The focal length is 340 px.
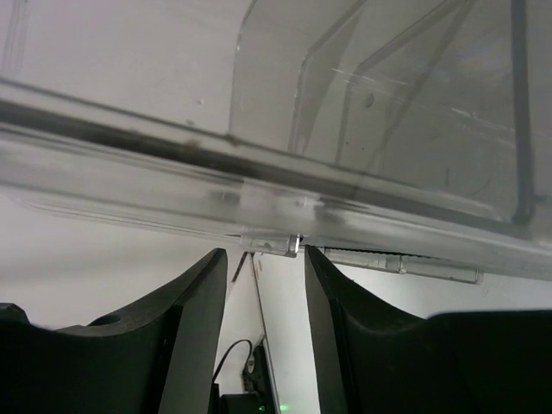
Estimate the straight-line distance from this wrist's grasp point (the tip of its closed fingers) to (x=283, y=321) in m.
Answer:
0.38

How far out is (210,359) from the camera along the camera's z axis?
0.11 m

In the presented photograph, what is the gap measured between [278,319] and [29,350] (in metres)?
0.51

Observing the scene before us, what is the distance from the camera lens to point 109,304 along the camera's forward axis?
71.5 centimetres

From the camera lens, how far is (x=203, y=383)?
9.8 cm

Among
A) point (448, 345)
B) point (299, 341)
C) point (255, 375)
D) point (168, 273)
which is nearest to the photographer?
point (448, 345)

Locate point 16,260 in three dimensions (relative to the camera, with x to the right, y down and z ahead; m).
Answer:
(-0.464, 0.090, 0.599)

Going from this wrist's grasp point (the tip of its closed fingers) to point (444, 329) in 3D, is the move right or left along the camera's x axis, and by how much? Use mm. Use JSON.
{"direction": "right", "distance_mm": 21}

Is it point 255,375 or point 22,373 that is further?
point 255,375

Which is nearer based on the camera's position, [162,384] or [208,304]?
[162,384]

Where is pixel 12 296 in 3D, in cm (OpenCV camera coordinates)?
(-50.6, 16.6, 64.3)

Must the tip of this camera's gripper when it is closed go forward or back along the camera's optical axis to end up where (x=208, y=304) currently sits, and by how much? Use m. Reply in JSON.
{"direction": "back", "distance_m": 0.045}

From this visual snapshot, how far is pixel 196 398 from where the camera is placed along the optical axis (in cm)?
9.0

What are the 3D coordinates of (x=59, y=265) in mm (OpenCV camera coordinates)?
(-406, 104, 627)

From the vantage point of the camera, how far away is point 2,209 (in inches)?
21.22

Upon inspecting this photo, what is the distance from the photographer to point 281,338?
1.630 feet

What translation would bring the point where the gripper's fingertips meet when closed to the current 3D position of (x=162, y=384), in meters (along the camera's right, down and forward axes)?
(-0.017, 0.015, -0.083)

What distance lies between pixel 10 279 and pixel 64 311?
0.12 meters

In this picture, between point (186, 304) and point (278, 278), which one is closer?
point (186, 304)

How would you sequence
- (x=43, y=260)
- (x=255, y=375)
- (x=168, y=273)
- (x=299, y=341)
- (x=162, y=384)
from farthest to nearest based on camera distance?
(x=168, y=273) → (x=43, y=260) → (x=255, y=375) → (x=299, y=341) → (x=162, y=384)

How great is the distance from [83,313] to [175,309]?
765mm

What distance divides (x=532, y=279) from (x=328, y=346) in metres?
0.18

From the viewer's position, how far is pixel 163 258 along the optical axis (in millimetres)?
677

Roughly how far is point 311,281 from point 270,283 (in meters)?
0.47

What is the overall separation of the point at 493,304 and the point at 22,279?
2.436 feet

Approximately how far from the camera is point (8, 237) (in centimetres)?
57.1

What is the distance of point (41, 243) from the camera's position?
592mm
